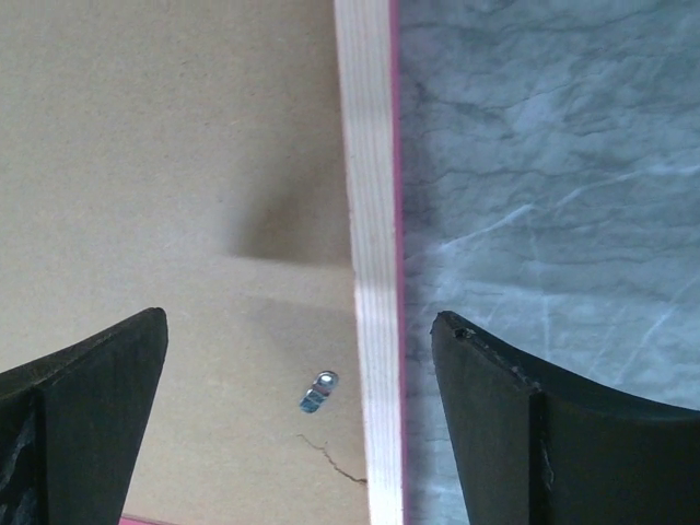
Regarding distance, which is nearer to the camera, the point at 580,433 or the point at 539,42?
the point at 580,433

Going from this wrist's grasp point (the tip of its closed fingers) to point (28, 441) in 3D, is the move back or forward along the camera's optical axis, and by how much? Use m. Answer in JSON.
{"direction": "back", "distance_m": 0.073}

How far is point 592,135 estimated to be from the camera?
14.4 centimetres

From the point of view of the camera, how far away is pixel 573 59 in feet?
0.449

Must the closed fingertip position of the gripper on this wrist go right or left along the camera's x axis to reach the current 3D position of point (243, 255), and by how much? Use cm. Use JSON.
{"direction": "left", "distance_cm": 2.3}

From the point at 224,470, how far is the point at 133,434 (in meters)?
0.120

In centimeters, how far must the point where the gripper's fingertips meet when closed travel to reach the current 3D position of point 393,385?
5.0

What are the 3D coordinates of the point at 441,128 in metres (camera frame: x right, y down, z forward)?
(0.028, -0.042, 0.151)

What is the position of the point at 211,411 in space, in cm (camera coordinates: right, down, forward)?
(-6.2, 6.7, 20.9)

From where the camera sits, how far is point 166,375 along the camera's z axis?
0.669 ft

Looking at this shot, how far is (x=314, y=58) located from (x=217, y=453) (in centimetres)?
17.8

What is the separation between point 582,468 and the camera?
0.067 meters

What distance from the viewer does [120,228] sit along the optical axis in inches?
6.95

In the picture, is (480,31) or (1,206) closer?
(480,31)

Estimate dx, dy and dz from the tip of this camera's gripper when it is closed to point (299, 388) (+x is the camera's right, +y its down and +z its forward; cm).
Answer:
(-0.5, 3.4, 4.6)

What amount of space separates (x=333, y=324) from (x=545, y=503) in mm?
109

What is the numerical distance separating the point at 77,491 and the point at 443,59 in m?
0.144

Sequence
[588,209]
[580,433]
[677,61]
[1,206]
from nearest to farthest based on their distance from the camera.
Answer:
[580,433] → [677,61] → [588,209] → [1,206]

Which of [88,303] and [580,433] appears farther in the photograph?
[88,303]

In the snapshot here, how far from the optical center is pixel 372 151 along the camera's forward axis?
0.140 meters

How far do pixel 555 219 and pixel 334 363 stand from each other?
0.095m

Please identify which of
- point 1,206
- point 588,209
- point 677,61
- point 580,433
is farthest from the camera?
point 1,206

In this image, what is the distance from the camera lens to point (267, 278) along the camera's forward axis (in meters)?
0.174

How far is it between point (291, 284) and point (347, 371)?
1.70 inches

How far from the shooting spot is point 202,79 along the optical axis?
151mm

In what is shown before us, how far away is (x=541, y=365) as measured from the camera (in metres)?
0.098

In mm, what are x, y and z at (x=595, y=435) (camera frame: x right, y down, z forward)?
(32, 23, 64)
